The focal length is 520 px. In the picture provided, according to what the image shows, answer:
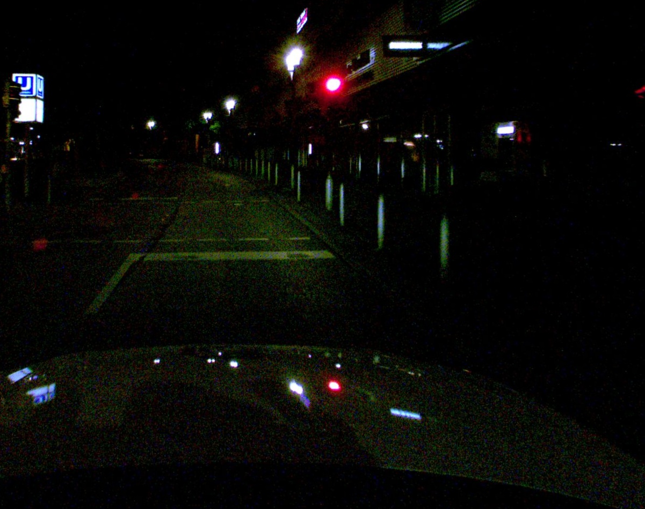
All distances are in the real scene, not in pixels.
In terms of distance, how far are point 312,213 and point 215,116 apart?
157 ft

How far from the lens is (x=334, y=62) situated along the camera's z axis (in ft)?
63.6

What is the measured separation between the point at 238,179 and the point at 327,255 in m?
17.2

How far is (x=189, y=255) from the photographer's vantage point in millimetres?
7325

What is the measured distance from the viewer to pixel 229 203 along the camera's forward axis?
14070 millimetres

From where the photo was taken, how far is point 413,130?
1687 centimetres

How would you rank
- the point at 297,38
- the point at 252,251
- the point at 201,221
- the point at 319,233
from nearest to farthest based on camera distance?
the point at 252,251
the point at 319,233
the point at 201,221
the point at 297,38

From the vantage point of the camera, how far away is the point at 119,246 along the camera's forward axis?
7911mm

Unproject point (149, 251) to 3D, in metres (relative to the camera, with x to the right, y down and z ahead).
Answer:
(-2.52, 0.02, 7.46)

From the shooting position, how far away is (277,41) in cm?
3746

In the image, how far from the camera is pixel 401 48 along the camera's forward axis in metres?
11.0

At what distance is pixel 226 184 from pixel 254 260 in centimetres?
1447

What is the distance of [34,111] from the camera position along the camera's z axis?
551 inches

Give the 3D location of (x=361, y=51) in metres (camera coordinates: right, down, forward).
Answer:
(1.28, -6.19, 16.07)

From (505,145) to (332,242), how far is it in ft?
16.6

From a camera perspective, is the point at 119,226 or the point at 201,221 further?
the point at 201,221

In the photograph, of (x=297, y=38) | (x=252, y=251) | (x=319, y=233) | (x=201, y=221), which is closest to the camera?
(x=252, y=251)

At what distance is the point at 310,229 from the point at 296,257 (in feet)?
8.12

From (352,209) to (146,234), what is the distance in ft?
16.4

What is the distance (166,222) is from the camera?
10.5 metres

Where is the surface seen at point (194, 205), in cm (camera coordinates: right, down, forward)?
(-339, -121, 1362)

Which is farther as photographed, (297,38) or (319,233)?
(297,38)

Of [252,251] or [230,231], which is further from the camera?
[230,231]
